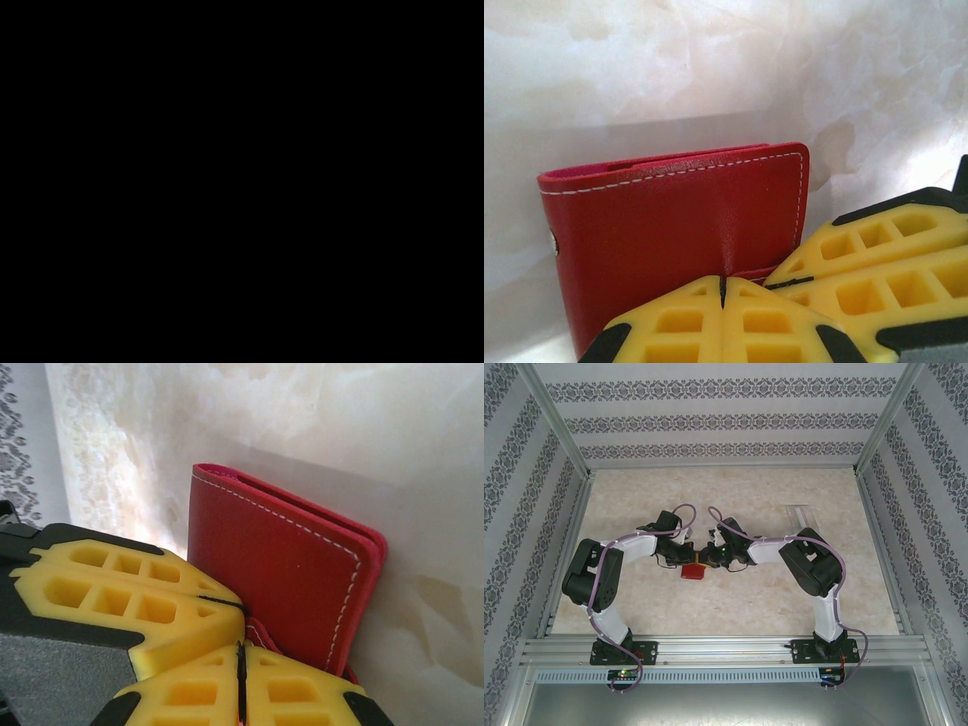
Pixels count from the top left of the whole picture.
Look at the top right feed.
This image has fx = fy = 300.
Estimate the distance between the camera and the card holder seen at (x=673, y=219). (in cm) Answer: 7.9 centimetres
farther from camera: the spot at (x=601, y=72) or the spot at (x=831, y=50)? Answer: the spot at (x=831, y=50)
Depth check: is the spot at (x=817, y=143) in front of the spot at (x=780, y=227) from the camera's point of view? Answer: no
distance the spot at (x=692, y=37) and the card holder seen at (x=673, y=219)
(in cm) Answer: 5.2 centimetres
